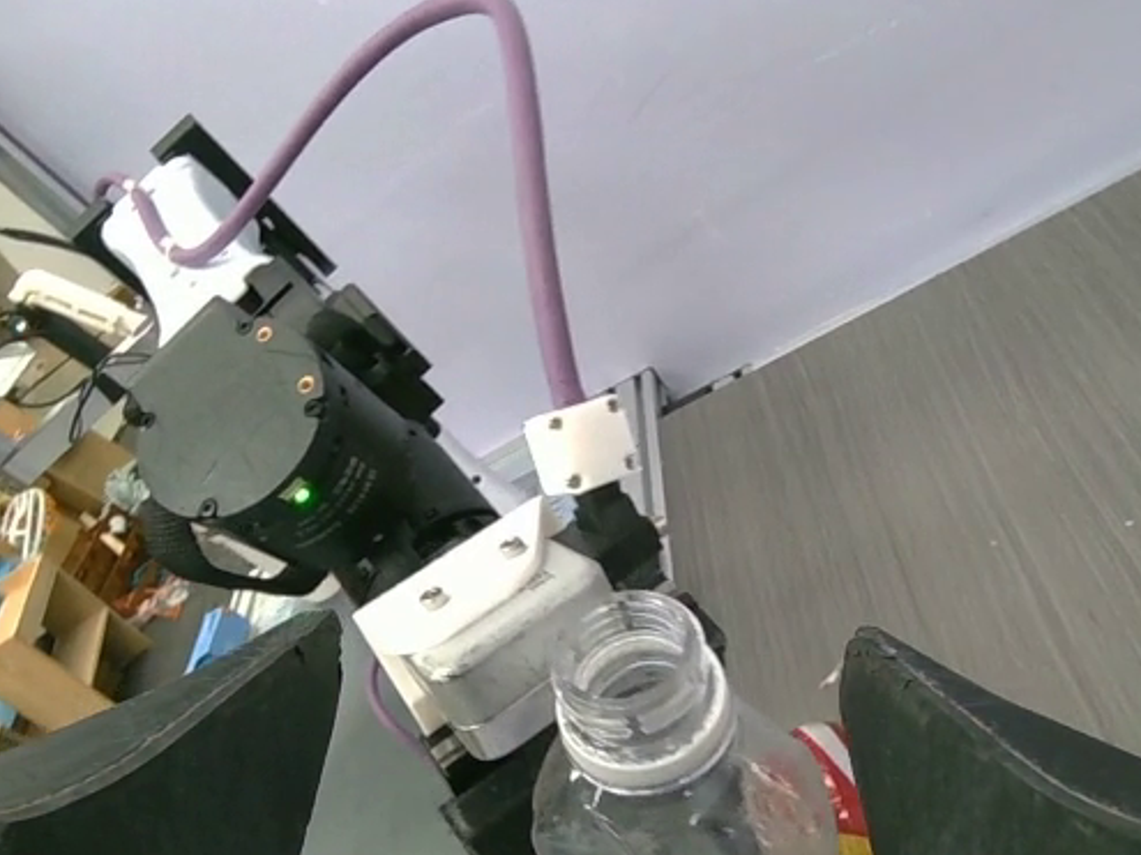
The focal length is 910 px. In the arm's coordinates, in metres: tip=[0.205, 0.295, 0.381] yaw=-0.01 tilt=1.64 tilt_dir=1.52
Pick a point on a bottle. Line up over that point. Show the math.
Bottle: at (683, 819)
Spot straight below the gripper: (633, 680)
Error right in the image ≈ -0.003 m
Error up in the image ≈ -0.016 m
Image right, in the arm's axes = (cos(yaw), sin(yaw)) = (cos(-0.01), sin(-0.01)) = (1.000, -0.010)
Image up, in the arm's axes = (-sin(yaw), cos(yaw)) = (0.010, 1.000)
Move = error right × image right + error up × image up = -0.003 × (1.000, -0.010) + (-0.016) × (0.010, 1.000) = (-0.003, -0.016) m
Target = tip + move = (0.205, 0.295) + (-0.003, -0.016) = (0.202, 0.279) m
Distance to move = √((-0.003)² + (-0.016)²) = 0.016 m
Lined up already (within 0.02 m)? 0.016 < 0.02, so yes
